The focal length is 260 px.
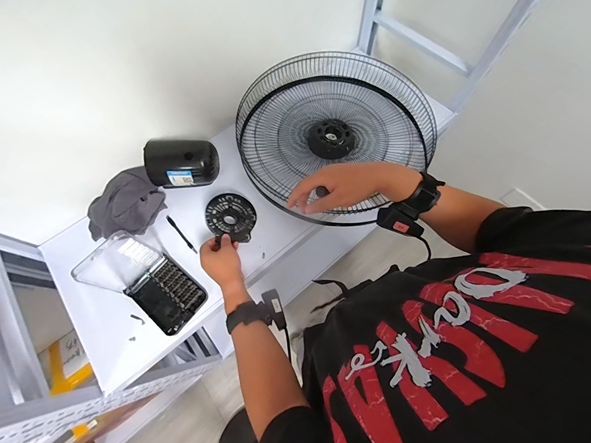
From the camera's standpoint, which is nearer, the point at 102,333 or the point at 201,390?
the point at 102,333

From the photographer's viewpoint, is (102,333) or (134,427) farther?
(134,427)

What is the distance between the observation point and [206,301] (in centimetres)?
56.9

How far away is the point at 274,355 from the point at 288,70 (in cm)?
72.2

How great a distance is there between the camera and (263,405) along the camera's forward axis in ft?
1.157

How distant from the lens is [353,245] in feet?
4.287

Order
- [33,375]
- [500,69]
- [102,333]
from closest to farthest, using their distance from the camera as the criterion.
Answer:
[33,375], [102,333], [500,69]

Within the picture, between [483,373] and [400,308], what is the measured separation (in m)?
0.123

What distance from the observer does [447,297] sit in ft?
0.904

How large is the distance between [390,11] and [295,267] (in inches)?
44.73

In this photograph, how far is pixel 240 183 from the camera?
67.5 centimetres

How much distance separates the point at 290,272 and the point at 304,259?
9.4cm

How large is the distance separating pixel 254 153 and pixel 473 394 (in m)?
0.623

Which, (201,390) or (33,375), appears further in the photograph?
(201,390)

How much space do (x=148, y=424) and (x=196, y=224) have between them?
1.192 m

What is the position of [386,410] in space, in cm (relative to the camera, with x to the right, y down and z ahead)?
(7.6, 15.7, 21.8)

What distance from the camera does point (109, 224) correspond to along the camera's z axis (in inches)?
23.55

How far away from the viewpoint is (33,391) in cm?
43.1

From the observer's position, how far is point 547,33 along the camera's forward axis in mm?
552

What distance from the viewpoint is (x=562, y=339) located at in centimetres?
27.4

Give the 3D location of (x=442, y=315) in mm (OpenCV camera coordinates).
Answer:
(148, 95, 265)

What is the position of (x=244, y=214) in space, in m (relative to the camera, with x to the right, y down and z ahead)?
(-0.120, -0.016, 0.612)

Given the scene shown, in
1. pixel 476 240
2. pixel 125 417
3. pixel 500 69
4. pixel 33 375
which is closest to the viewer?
pixel 476 240
